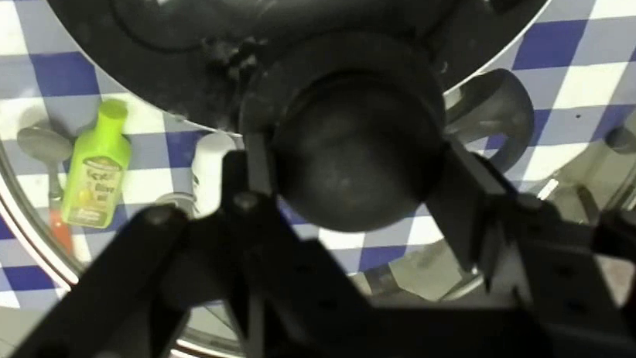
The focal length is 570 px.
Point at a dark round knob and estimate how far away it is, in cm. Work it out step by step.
Location: (357, 136)
Opposite edges: (346, 75), (371, 229)
Span in pixels = √((371 − 346)² + (229 − 75)²) = 156 px
True span ≈ 4.2 cm
Depth = focal length × true span / span in pixels = 570 × 4.2 / 156 = 15.3 cm
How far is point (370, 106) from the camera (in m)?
0.148
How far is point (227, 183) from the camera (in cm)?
14.4
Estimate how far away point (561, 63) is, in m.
0.418
